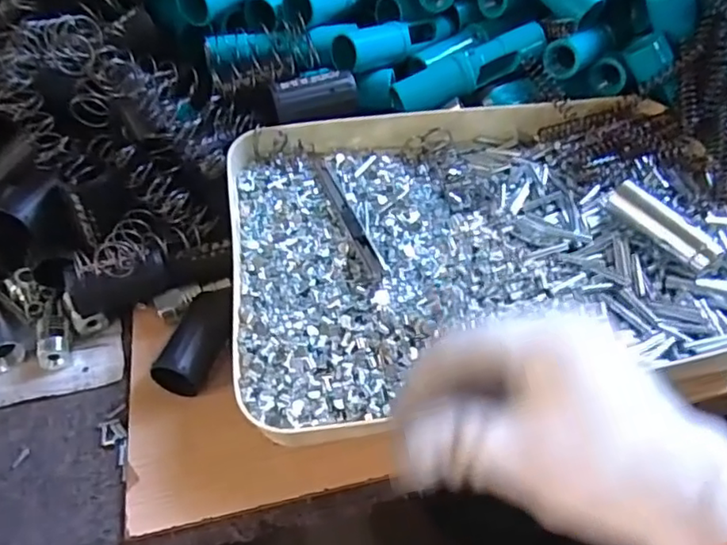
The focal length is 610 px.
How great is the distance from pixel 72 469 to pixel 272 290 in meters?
0.16

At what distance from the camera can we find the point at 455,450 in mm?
226

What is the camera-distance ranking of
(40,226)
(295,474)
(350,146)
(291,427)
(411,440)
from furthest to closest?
1. (350,146)
2. (40,226)
3. (295,474)
4. (291,427)
5. (411,440)

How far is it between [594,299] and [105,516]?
305mm

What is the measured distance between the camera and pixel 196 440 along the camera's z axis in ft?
1.21

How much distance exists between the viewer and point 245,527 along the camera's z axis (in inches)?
13.42

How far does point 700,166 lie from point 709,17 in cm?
10.8

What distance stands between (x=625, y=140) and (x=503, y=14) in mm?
150

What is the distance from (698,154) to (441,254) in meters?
0.20

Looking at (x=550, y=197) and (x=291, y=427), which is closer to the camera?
(x=291, y=427)

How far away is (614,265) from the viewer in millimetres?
374

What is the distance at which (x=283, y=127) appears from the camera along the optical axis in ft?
1.42

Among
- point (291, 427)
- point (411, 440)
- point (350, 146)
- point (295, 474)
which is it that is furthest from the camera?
point (350, 146)

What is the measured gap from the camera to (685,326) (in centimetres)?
34.6

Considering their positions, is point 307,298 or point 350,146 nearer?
point 307,298

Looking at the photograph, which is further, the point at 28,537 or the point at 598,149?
the point at 598,149

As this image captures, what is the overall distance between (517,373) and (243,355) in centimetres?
16.6

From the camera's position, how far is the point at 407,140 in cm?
45.2

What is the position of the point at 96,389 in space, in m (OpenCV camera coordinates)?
(-0.174, 0.076, 0.397)

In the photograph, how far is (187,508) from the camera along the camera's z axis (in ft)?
1.11

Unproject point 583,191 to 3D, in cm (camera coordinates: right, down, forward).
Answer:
(15.2, -5.6, 42.1)

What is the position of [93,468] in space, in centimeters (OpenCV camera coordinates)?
(-15.9, 11.6, 36.0)

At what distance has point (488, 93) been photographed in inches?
18.45
